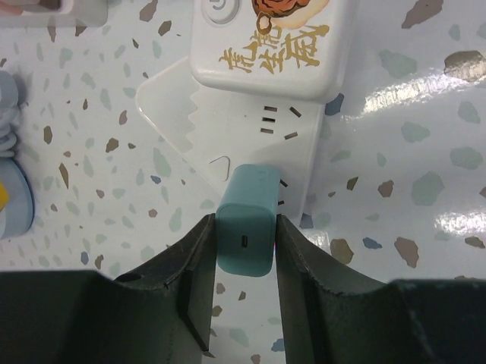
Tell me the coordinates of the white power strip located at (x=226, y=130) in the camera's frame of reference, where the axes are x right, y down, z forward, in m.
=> (-0.014, -0.035, 0.186)
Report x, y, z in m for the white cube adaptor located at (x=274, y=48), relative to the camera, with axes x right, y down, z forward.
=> (0.010, -0.052, 0.112)
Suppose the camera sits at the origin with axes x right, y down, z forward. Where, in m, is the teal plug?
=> (-0.001, 0.011, 0.130)
